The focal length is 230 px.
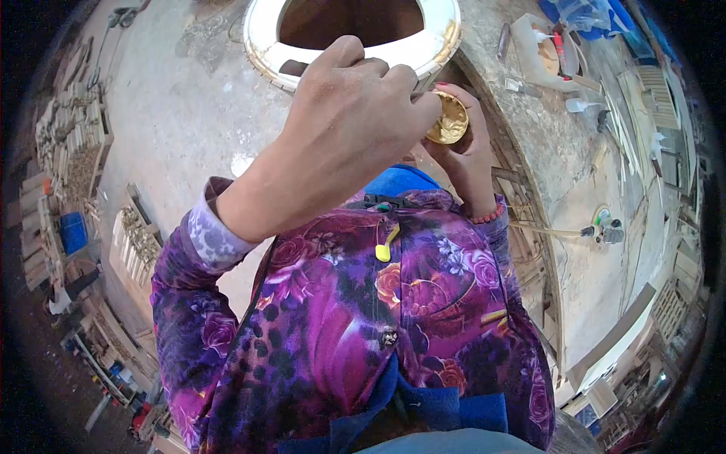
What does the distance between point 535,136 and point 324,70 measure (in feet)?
1.626

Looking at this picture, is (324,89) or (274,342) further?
(274,342)

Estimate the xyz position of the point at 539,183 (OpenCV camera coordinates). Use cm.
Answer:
(39.2, -11.0, 39.7)

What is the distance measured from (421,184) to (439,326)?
0.237m

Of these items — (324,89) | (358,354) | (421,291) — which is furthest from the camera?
(421,291)

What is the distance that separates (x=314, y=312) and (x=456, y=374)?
0.394 ft

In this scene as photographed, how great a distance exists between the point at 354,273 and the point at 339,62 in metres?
0.151

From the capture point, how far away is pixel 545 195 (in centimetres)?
40.5

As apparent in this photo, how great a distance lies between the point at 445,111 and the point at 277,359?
10.98 inches

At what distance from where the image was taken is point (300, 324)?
162 mm

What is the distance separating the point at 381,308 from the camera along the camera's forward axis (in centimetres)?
17.1

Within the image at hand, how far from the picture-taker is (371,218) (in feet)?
0.760

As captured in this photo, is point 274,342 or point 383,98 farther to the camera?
point 274,342

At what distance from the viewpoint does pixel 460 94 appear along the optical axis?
19.0 cm

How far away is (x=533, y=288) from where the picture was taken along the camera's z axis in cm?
138.4

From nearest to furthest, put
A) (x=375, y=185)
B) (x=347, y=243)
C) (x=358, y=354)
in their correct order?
(x=358, y=354), (x=347, y=243), (x=375, y=185)

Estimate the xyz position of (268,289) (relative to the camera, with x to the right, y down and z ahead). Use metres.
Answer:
(-0.079, 0.048, 0.184)

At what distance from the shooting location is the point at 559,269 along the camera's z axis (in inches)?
18.19

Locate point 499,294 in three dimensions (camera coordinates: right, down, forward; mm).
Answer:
(127, 57, 183)

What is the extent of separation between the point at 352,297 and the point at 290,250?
0.241 ft

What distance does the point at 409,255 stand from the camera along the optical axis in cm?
19.7

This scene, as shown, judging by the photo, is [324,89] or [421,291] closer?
[324,89]

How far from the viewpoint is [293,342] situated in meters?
0.154
